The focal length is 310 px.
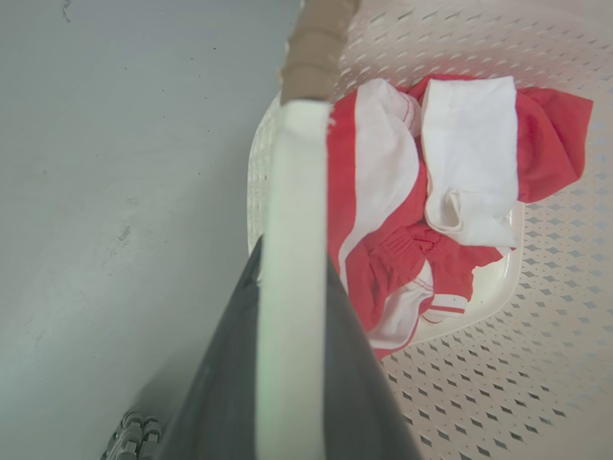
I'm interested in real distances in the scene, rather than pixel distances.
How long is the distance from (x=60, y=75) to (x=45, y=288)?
0.840ft

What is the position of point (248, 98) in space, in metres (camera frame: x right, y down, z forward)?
(-0.070, -0.158, 0.369)

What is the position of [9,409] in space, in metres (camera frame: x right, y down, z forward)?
(-0.366, 0.222, 0.362)

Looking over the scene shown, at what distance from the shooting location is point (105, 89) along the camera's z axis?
13.68 inches

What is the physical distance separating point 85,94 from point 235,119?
0.178 metres

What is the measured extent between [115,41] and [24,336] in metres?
0.374

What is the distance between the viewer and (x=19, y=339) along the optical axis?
0.365m

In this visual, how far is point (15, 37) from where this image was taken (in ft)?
1.077

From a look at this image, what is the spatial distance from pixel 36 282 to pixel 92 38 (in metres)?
0.300

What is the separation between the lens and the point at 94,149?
0.357 m

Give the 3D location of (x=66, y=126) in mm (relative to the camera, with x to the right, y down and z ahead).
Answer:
(-282, -121, 349)

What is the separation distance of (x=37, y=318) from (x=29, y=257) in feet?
0.253

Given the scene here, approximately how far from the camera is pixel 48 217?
358mm

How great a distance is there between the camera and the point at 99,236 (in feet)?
1.209

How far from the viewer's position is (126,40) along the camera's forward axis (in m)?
0.347

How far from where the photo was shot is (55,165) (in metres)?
0.351

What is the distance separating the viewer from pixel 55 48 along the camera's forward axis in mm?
339
